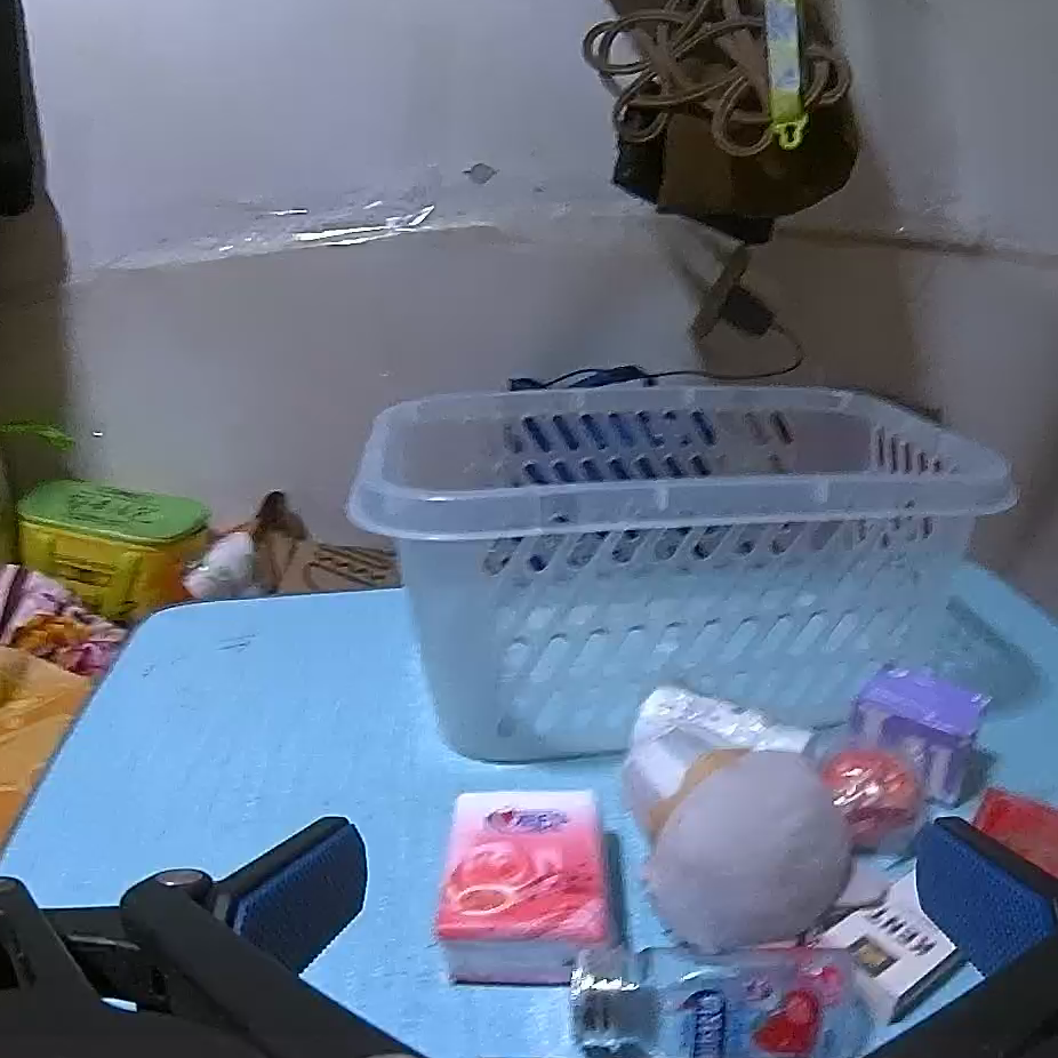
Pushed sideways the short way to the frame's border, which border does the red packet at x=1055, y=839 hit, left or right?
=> right
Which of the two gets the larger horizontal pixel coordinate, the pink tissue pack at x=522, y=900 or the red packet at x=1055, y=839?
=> the red packet
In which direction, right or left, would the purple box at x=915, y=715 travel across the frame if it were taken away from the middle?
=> right
